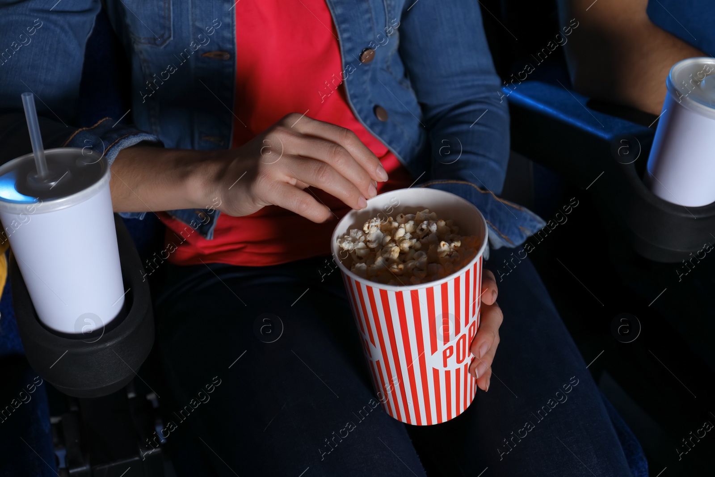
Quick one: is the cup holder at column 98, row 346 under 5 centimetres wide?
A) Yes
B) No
B)
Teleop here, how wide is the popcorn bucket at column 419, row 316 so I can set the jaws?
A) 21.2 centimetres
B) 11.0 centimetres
B)
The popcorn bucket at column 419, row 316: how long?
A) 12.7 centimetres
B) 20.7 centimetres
B)
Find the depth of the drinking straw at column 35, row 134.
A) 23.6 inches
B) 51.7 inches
A)
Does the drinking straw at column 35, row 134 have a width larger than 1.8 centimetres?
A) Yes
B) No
B)
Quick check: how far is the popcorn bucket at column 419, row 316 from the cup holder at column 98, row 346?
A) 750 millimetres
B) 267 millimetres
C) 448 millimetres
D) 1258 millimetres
B)
